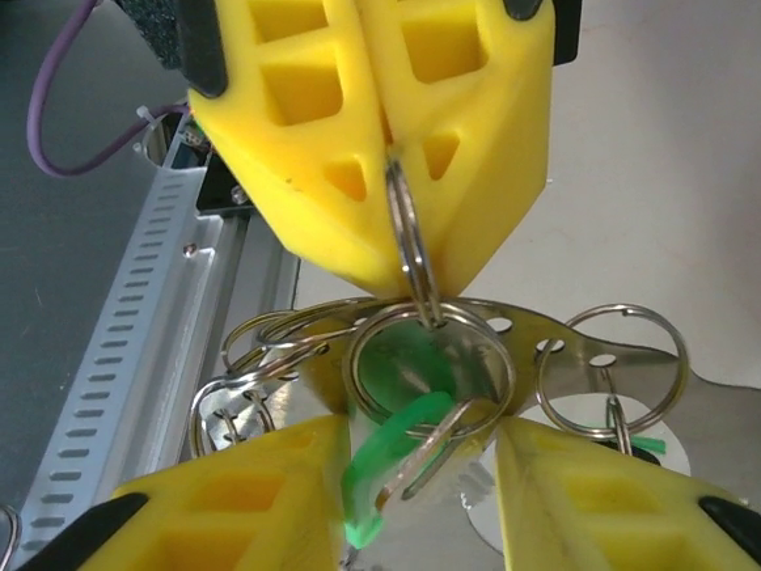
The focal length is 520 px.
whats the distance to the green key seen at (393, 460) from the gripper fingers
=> About 0.8 centimeters straight-line.
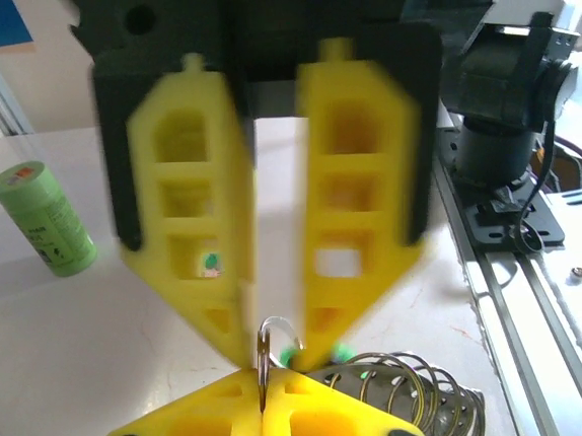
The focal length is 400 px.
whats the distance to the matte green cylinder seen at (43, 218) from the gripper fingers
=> About 33.2 centimeters straight-line.
